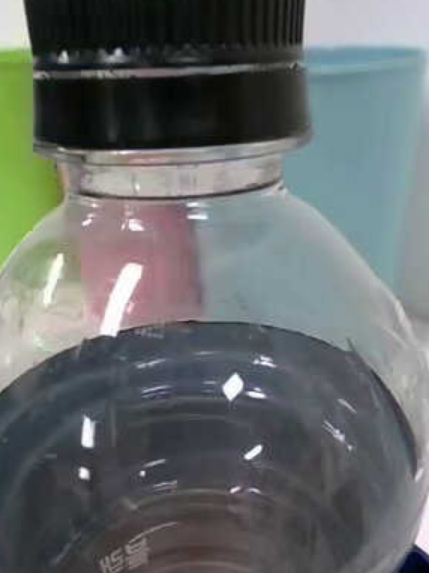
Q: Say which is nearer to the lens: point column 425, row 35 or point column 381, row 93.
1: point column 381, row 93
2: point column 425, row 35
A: 1
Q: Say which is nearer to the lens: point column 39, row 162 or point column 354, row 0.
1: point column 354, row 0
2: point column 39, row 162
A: 1
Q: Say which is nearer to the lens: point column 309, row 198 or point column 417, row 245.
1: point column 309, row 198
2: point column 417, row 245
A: 1
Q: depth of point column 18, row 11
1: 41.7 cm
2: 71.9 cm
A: 2
